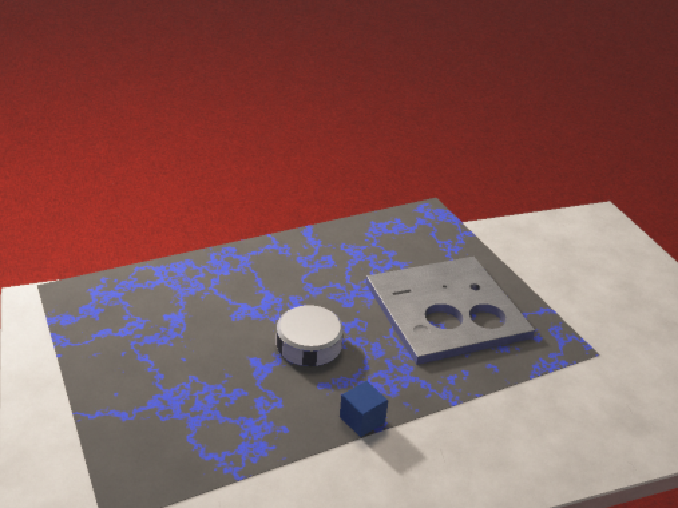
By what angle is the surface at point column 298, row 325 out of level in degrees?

0 degrees.

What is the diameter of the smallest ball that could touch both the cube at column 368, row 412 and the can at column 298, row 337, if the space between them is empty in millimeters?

75 mm.

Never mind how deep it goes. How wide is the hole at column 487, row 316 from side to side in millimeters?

51 mm.

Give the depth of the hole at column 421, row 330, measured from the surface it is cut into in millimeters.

3 mm.

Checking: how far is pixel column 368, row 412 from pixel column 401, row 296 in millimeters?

244 mm.

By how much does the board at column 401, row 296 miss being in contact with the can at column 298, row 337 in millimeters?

77 mm.

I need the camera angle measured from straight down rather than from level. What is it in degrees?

54 degrees.

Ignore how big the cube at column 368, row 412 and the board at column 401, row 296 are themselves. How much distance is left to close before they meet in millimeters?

97 mm.

